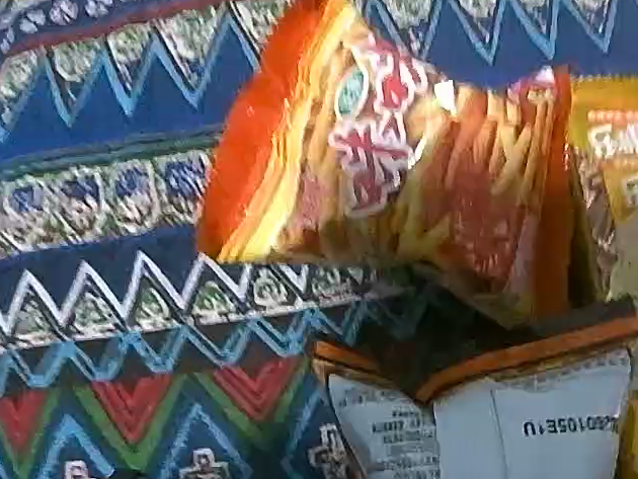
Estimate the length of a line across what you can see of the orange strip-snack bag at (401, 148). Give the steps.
Physical span: about 9.0 cm
Opposite edges: (231, 111), (568, 186)
Apparent span = sqrt((568 - 231)^2 + (186 - 111)^2) = 345 px
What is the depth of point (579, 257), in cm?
16.3
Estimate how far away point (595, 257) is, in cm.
16.0
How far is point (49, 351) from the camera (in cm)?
15.6
